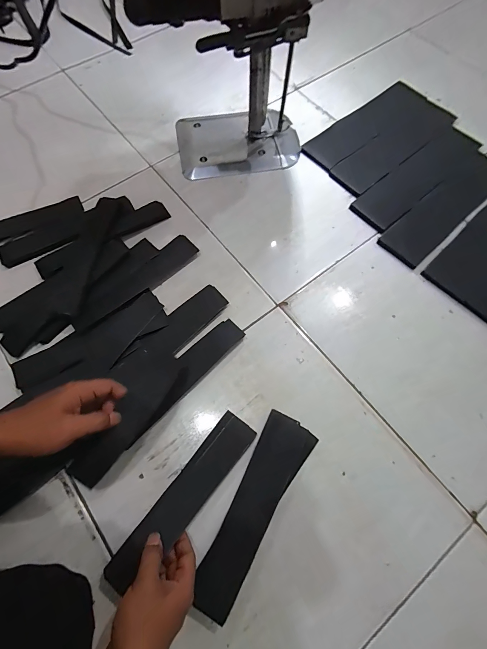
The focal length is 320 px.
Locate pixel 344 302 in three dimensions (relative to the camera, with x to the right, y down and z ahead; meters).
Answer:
(0.172, -0.039, 0.548)

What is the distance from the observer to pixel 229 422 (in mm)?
456

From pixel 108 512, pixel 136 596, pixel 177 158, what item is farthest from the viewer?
pixel 177 158

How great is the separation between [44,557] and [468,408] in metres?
0.618

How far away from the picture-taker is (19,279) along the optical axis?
546mm

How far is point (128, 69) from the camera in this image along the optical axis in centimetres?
79.3

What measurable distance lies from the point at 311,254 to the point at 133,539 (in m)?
0.513

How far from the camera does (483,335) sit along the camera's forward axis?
525 millimetres

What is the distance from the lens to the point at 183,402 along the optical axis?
1.572 feet

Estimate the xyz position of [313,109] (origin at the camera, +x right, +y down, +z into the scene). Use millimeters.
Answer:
(160, -493, 733)

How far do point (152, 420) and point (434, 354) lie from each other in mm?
446

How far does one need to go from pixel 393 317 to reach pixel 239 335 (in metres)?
0.260

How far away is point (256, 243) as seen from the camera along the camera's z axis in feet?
1.944

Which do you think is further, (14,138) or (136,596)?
(14,138)

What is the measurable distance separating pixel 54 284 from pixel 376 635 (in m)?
0.663

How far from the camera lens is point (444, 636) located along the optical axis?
1.246 ft

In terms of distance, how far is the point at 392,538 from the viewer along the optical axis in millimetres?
421

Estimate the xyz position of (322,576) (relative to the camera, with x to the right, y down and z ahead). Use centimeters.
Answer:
(9.7, 31.2, 39.6)

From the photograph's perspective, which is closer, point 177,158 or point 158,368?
point 158,368

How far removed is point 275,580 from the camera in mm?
399

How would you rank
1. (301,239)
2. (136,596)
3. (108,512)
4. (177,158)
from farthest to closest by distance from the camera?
(177,158), (301,239), (108,512), (136,596)

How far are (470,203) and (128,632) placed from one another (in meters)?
0.835

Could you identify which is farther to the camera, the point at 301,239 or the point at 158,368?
the point at 301,239
